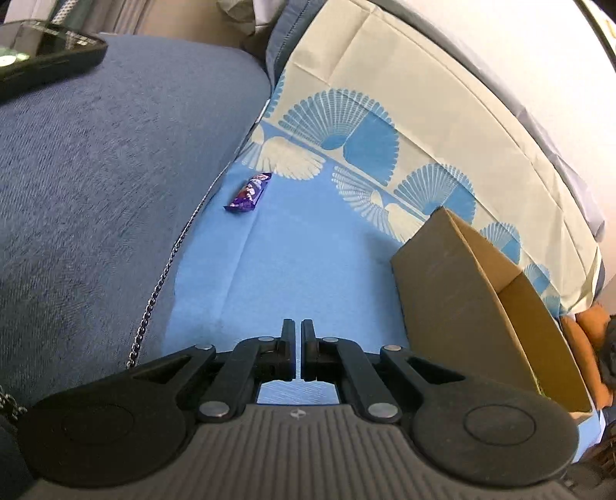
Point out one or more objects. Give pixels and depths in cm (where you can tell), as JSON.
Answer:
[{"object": "cardboard box", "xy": [458, 277], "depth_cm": 30.3}, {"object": "purple snack bar", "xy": [248, 191], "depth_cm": 36.5}, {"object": "dark phone", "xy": [43, 54]}]

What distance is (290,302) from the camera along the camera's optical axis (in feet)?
0.957

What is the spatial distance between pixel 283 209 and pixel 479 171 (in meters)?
0.562

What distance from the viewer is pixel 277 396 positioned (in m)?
0.207

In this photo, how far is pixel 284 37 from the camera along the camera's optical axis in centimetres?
45.0

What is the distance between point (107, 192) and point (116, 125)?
0.109ft

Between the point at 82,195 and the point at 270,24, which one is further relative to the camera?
the point at 270,24

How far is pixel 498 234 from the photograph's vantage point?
0.719 metres

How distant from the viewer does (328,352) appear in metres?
0.104

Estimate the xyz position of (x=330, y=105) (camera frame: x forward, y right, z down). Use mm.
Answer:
(536, 65, -317)

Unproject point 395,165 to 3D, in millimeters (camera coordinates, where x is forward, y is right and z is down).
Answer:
(609, 219, -210)

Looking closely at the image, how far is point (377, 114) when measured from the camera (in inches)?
21.67

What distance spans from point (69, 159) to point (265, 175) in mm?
369

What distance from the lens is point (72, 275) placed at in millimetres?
72

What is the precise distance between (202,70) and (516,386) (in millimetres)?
392

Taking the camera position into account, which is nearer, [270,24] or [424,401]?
[424,401]

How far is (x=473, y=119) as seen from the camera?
0.560 metres

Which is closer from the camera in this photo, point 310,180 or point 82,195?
point 82,195
